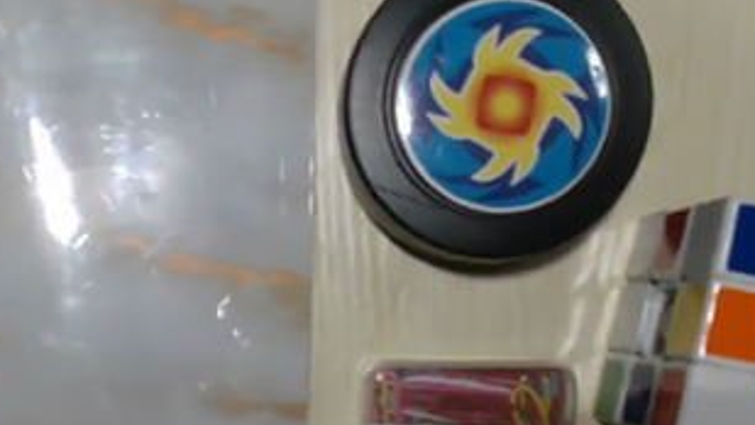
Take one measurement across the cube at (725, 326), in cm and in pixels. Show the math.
True size ≈ 1.7 cm
Edge pixels: (720, 362), (732, 285)
Apparent size = √((732 − 720)² + (362 − 285)²) = 78 px
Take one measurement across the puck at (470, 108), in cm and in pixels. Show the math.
True size ≈ 7.3 cm
Edge pixels: (340, 108), (651, 108)
Apparent size = 651 − 340 = 311 px
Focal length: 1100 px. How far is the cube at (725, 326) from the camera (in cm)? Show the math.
Distance = focal length × true size ÷ apparent size = 1100 × 1.7 ÷ 78 = 24.0 cm
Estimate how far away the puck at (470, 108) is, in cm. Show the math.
Distance = focal length × true size ÷ apparent size = 1100 × 7.3 ÷ 311 = 25.8 cm
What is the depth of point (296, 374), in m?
0.419
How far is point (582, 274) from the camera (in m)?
0.290
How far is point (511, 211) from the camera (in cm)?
25.8
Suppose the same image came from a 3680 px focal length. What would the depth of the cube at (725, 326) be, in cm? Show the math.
Distance = focal length × true size ÷ apparent size = 3680 × 1.7 ÷ 78 = 80.2 cm
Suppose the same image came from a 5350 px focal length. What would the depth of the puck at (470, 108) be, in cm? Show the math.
Distance = focal length × true size ÷ apparent size = 5350 × 7.3 ÷ 311 = 125.6 cm
